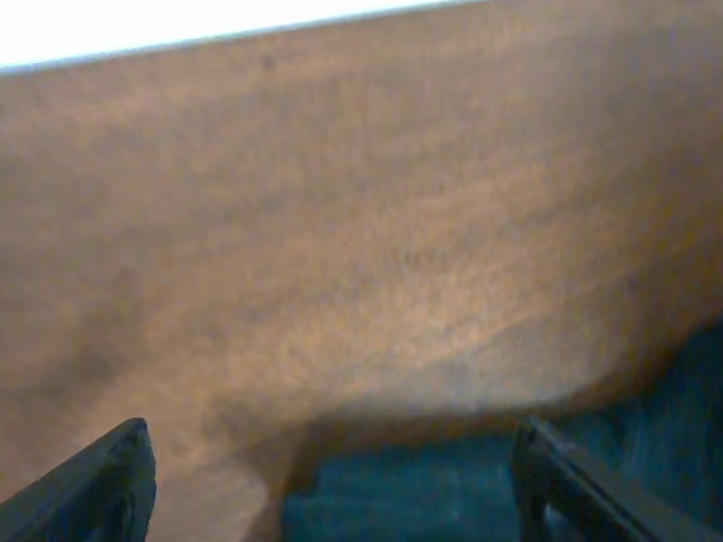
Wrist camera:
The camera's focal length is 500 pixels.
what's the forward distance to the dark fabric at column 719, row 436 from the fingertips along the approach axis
The dark fabric at column 719, row 436 is 7.8 cm ahead.
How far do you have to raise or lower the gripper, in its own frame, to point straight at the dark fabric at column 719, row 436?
It's 7.6 cm down.
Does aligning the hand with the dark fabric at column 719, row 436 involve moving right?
Yep
